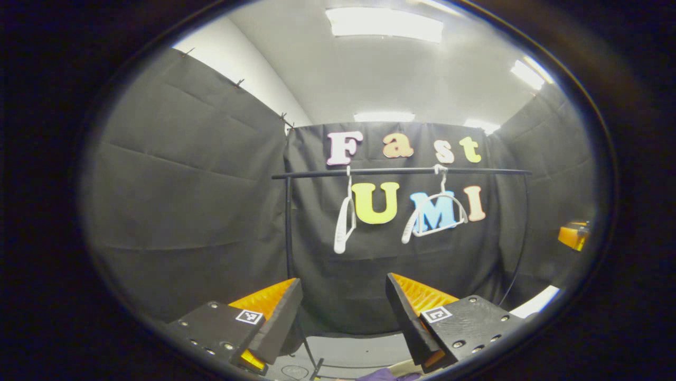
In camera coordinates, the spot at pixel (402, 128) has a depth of 124.9 centimeters.
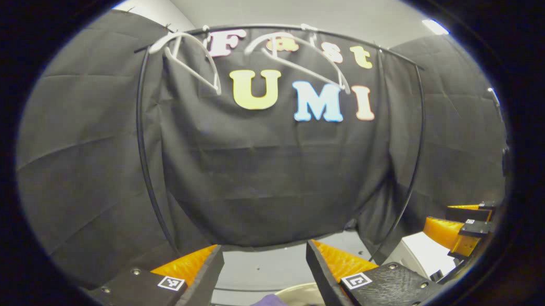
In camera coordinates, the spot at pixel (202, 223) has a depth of 99.2 centimeters.
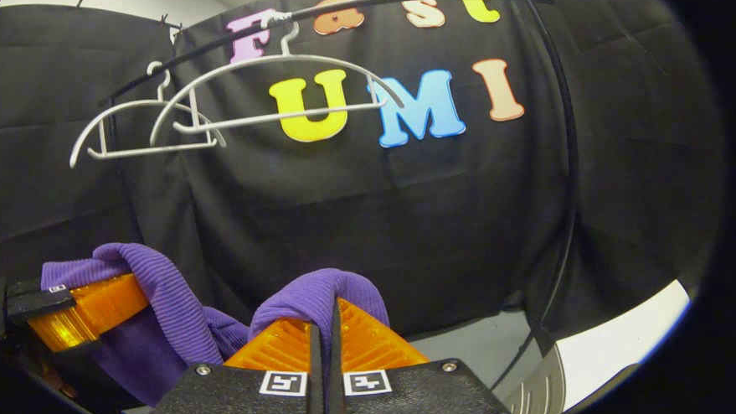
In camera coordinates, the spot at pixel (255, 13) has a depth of 84.3 centimeters.
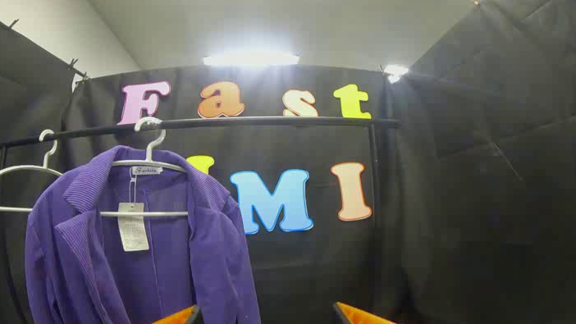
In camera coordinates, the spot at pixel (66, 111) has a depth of 100.5 centimeters.
